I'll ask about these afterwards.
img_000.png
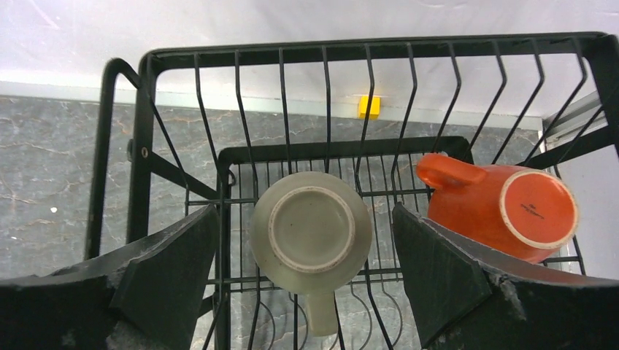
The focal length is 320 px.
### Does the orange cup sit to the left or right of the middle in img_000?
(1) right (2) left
(1) right

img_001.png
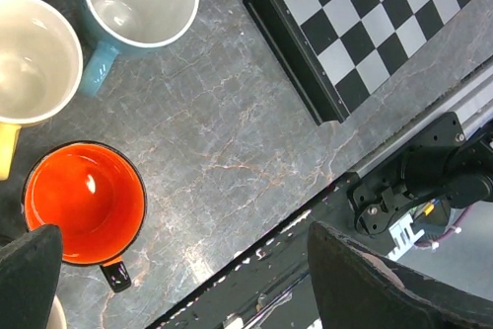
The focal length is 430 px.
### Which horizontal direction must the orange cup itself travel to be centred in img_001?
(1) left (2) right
(2) right

